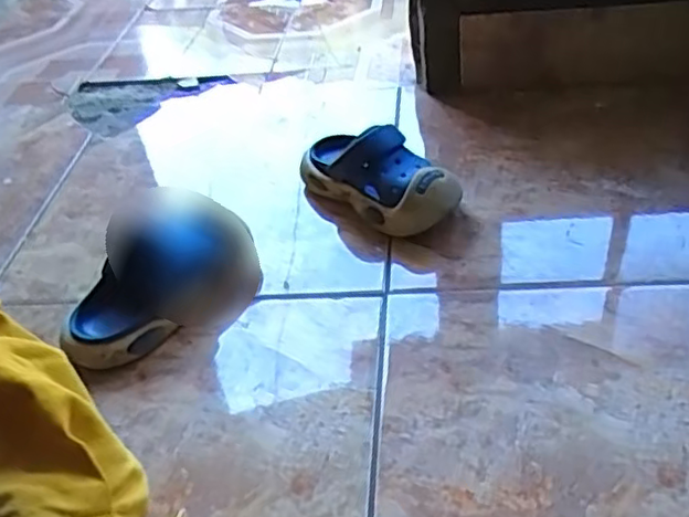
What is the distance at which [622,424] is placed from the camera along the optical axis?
52.3cm

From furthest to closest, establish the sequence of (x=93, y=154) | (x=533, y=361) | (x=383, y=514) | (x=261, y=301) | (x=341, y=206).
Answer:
1. (x=93, y=154)
2. (x=341, y=206)
3. (x=261, y=301)
4. (x=533, y=361)
5. (x=383, y=514)

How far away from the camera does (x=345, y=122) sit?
102.6 centimetres

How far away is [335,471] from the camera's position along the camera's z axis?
0.530 meters

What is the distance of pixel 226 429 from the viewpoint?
0.573m

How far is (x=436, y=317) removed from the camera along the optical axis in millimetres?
633

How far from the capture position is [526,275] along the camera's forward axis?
0.666 metres

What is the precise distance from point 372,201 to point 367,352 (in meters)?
0.180

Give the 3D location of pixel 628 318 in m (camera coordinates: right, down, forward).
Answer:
(0.247, 0.052, 0.603)

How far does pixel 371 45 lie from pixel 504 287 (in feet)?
2.058

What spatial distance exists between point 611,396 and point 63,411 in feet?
1.327

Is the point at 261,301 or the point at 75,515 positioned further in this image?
the point at 261,301

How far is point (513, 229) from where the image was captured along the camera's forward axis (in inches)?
27.79

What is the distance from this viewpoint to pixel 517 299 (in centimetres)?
64.1

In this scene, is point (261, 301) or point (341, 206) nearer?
point (261, 301)

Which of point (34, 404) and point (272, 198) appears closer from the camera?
point (34, 404)

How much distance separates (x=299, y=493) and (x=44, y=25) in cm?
120.4

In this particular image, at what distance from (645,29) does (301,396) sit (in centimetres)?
60.3

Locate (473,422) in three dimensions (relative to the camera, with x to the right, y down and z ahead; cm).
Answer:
(10.0, 12.7, 54.5)

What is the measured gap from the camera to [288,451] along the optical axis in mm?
550

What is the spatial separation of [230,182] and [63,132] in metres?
0.246

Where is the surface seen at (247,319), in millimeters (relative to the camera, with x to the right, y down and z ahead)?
(-89, 57, 661)

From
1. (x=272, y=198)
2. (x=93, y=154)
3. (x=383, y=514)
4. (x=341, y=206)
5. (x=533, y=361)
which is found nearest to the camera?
(x=383, y=514)
